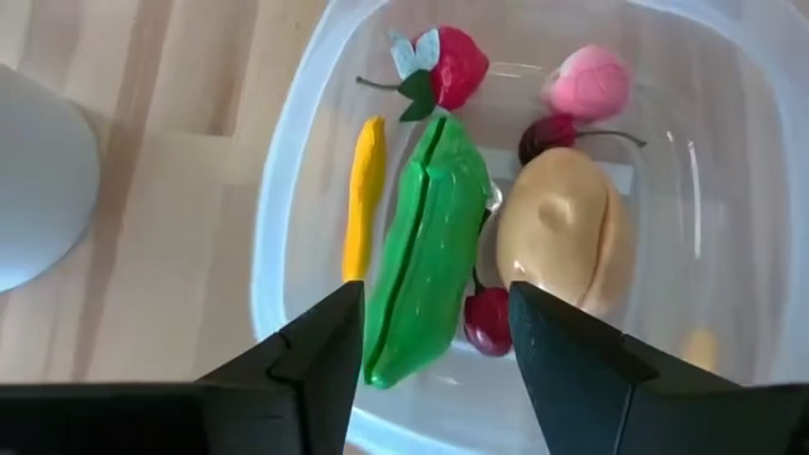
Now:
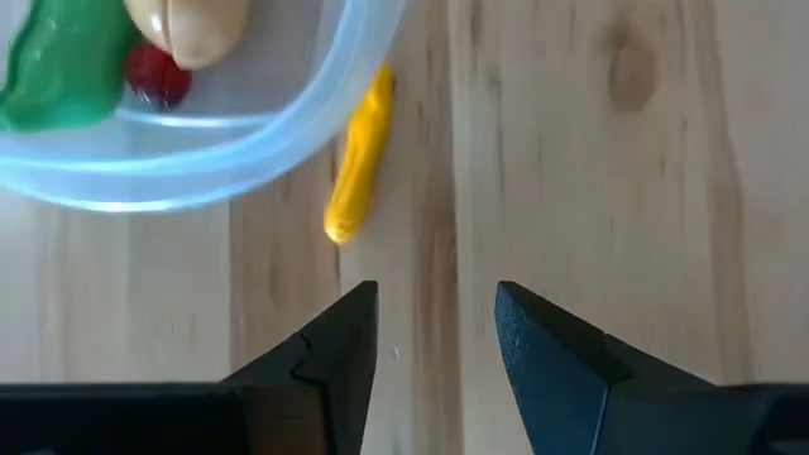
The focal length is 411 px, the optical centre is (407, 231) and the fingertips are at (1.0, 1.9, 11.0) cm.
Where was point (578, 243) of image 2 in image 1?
out of view
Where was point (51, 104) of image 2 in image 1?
[410, 351]
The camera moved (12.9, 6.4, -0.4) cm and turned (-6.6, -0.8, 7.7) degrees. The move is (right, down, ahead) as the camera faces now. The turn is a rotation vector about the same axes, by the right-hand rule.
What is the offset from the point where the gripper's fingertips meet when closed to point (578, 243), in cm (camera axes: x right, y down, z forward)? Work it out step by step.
Same point in image 1: out of view, so can't triangulate
Depth by eye ≈ 15.0 cm
Right of the camera = (x − centre x) × depth / focal length = (578 − 407) × 15.0 / 411 = 6.2 cm
Down from the camera = (y − centre y) × depth / focal length = (243 − 231) × 15.0 / 411 = 0.4 cm
Offset = (right, down, depth) − fingertips = (6.2, 0.4, 15.0) − (1.0, 1.9, 11.0) = (5.2, -1.5, 4.0) cm
Would the fingertips close on that exact spot? no
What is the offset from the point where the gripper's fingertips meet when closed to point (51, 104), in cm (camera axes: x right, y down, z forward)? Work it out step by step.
Same point in image 1: (410, 351)
Lens distortion: small
Corrected for the turn = (410, 351) rotated by (6.6, 0.8, -7.7) degrees = (428, 299)
Parallax in x = 428 − 51 = 377 px
Pixels from centre = 428 − 407 = 21 px
Depth = (focal length × move right − pixels from centre × move ahead) / parallax = (411 × 12.9 − 21 × (-0.4)) / 377 = (5301.9 − (-8.4)) / 377 = 5310.3 / 377 = 14.1 cm
Right of the camera ≈ -12.4 cm
Down from the camera ≈ -4.4 cm
Offset = (right, down, depth) − fingertips = (-12.4, -4.4, 14.1) − (1.0, 1.9, 11.0) = (-13.4, -6.3, 3.1) cm
Would the fingertips close on that exact spot? no
